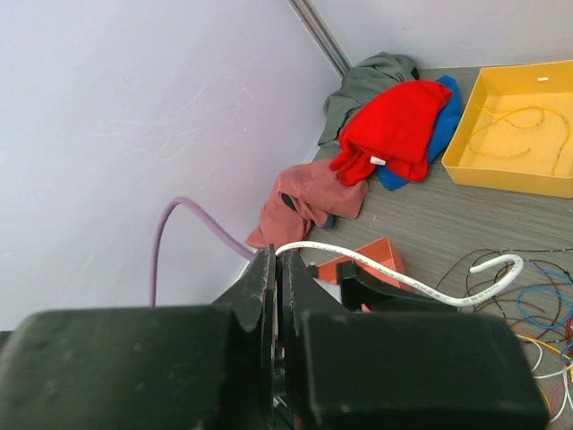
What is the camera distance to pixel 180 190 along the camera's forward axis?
0.75 metres

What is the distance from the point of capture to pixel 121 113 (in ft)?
2.09

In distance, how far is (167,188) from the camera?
730 millimetres

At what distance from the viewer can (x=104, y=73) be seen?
60.4cm

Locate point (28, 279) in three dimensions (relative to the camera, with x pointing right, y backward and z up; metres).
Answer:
(-0.465, -0.621, -0.115)

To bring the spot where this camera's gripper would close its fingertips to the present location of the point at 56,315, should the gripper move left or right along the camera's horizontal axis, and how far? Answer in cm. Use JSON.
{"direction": "left", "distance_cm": 2.0}

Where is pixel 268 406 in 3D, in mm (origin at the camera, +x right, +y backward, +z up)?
(-4, -74, -41)

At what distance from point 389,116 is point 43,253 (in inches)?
26.64

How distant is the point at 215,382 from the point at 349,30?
89.6cm

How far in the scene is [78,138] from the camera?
60.8cm

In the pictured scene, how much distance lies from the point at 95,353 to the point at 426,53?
846mm

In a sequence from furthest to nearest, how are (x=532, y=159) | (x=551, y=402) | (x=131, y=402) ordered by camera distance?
1. (x=532, y=159)
2. (x=551, y=402)
3. (x=131, y=402)

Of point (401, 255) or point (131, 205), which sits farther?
point (131, 205)

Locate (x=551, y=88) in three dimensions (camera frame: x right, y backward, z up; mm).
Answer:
(426, -562, 205)

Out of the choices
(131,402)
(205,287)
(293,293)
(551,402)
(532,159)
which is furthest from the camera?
(205,287)

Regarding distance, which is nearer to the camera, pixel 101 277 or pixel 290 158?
pixel 101 277

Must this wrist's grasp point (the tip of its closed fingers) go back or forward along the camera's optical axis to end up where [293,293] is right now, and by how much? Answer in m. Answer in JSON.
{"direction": "back", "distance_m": 0.056}

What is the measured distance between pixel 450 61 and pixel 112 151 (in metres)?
0.69

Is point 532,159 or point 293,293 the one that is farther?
point 532,159

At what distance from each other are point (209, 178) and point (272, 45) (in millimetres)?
331

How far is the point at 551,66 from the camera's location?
0.53 m

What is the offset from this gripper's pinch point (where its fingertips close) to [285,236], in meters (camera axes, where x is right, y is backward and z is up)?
(-0.003, -0.581, -0.027)

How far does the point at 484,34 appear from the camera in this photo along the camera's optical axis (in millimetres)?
620

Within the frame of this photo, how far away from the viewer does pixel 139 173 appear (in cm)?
68.7

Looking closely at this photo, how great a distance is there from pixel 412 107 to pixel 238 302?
2.076 feet

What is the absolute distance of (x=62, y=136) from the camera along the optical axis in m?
0.59

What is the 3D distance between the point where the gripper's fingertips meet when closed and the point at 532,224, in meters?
0.50
